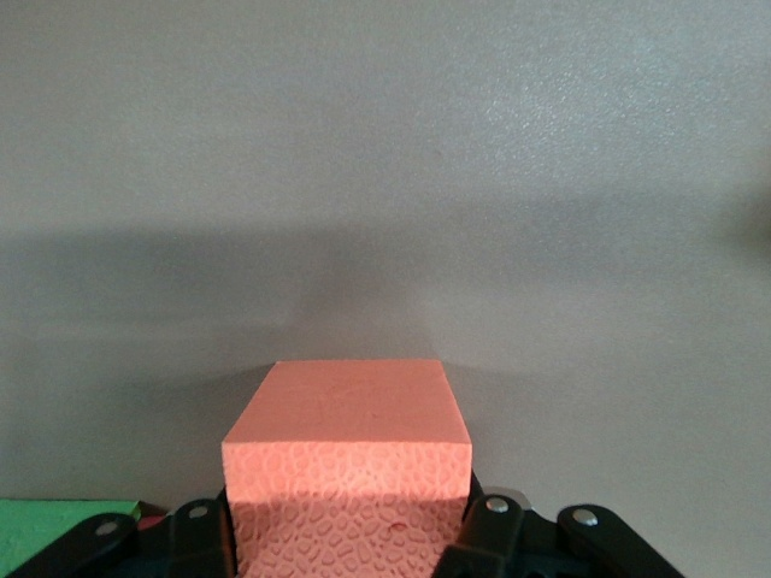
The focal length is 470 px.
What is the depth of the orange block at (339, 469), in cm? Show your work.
Actual size ≈ 6.0 cm
Opposite edges: (224, 469), (470, 469)
Size in pixels = 470 − 224 = 246 px
Depth = focal length × actual size ÷ size in pixels = 470 × 6.0 ÷ 246 = 11.5 cm
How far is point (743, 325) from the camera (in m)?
0.163
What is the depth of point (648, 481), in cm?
17.7
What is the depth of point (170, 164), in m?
0.153
